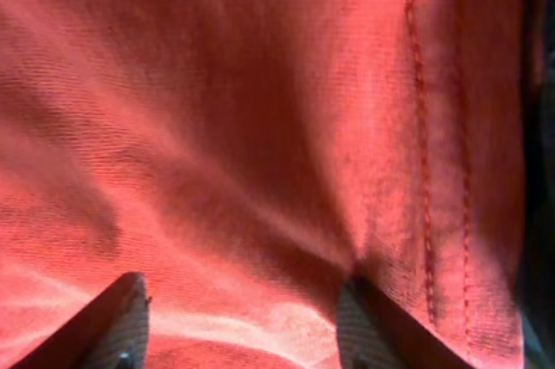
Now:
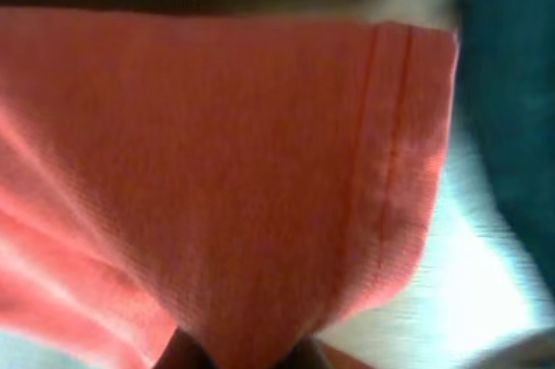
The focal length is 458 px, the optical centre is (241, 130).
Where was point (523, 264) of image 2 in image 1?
out of view
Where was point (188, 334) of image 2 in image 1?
on the gripper
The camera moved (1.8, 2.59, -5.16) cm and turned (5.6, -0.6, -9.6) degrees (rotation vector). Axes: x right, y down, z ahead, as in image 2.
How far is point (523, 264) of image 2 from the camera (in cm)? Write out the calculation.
Same point in image 1: out of view, so can't triangulate
Depth by eye ≈ 14.4 cm
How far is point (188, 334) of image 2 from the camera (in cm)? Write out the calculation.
Same point in image 1: it moves with the camera, so can't triangulate
Depth by eye ≈ 6.6 cm
